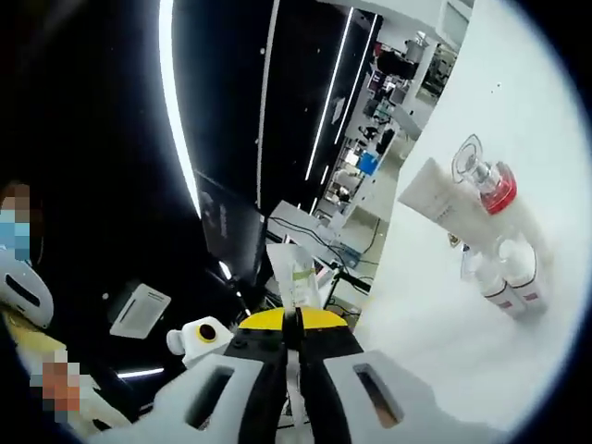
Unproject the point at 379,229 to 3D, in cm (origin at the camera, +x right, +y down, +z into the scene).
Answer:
(170.7, 15.3, 362.1)

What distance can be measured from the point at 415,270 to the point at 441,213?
316 mm

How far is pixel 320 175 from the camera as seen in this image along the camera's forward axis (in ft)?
18.81

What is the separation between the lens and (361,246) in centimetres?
371.2

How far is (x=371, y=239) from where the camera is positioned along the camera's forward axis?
146.86 inches

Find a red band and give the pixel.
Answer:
[500,198]

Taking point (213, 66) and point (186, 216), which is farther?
point (186, 216)

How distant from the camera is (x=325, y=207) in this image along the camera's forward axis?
559.5cm

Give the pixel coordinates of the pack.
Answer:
(294, 273)

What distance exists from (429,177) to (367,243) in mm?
3854

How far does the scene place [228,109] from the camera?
222.8cm

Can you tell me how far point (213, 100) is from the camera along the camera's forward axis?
192.5 cm

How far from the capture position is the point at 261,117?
9.204 ft

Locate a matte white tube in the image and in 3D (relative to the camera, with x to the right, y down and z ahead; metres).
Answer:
(439, 199), at (0.131, -0.020, 0.138)

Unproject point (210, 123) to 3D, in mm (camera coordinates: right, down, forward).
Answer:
(-1070, -1270, 2125)

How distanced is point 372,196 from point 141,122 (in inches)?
123.49

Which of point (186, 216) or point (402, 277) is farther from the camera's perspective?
point (186, 216)

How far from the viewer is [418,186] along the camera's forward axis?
147mm

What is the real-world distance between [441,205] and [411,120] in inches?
79.39

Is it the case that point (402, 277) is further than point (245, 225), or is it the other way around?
point (245, 225)
